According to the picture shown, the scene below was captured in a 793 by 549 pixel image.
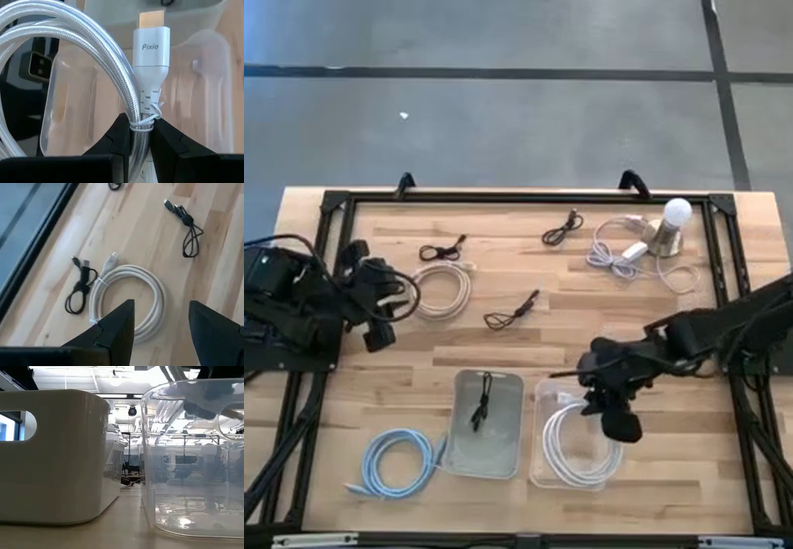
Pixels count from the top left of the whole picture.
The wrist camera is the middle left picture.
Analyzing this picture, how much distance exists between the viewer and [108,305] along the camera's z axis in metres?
0.358

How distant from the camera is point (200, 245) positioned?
0.345m

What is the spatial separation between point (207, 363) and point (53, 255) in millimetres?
412

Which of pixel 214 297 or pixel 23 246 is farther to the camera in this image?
pixel 23 246

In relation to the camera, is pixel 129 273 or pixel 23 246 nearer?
pixel 129 273

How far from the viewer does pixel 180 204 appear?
389 millimetres

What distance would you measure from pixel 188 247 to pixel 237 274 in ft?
0.323

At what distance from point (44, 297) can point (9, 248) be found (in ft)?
5.403

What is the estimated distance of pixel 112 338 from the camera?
0.211 feet

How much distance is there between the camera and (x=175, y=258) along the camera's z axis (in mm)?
351

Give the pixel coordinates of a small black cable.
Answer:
(79,286)

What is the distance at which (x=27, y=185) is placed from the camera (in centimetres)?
205.6

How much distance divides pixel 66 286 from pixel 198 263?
0.257 metres

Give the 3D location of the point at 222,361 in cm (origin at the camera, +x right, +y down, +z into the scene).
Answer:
(3.6, 3.1, 6.4)

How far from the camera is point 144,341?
0.317 m

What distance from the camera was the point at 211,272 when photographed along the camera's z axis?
12.68 inches

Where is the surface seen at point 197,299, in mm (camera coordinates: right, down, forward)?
(128, 42, 314)

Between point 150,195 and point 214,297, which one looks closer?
point 214,297
